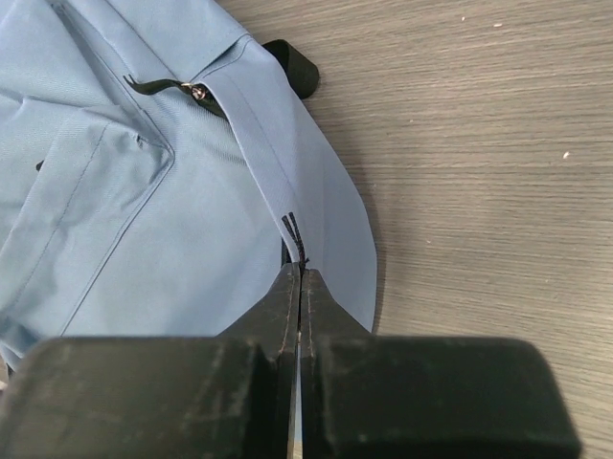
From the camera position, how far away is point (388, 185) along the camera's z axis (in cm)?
25.8

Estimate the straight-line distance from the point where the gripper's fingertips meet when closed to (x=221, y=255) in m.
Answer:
0.12

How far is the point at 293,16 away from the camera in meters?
0.29

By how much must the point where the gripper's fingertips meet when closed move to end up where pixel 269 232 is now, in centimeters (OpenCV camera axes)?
(-2.1, -1.6, 8.3)

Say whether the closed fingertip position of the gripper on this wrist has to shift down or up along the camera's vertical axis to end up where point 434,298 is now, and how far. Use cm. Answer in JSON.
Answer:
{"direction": "down", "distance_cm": 2.7}

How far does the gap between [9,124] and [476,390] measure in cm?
36.5

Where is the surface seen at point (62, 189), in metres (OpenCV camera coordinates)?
(-0.180, -0.029, 0.272)

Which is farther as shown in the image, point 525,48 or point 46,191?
point 46,191

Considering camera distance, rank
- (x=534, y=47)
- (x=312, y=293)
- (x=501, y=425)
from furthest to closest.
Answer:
1. (x=534, y=47)
2. (x=312, y=293)
3. (x=501, y=425)

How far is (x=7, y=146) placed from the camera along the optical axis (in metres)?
0.29

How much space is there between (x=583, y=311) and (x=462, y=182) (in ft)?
0.33

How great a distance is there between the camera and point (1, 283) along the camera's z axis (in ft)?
0.89

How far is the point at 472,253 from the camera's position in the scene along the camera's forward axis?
0.23m

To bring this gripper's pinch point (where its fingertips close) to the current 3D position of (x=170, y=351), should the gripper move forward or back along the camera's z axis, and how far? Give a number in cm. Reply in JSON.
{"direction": "back", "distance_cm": 11.5}

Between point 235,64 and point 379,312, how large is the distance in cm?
18.6

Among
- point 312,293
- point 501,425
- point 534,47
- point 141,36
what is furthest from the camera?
point 141,36

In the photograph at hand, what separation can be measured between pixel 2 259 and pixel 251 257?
19.0 cm

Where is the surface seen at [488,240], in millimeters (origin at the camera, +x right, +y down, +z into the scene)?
(111, 7, 230)

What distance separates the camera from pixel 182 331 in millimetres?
260

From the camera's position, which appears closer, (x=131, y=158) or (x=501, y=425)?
(x=501, y=425)

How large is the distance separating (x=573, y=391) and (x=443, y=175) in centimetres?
14.5

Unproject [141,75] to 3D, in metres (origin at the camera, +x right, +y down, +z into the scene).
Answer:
(-0.113, -0.104, 0.252)

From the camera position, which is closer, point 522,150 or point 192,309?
point 522,150

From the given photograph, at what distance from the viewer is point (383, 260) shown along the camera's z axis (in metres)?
0.26

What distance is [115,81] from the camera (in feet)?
0.90

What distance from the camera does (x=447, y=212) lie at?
240 millimetres

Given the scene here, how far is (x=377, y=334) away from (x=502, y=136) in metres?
0.15
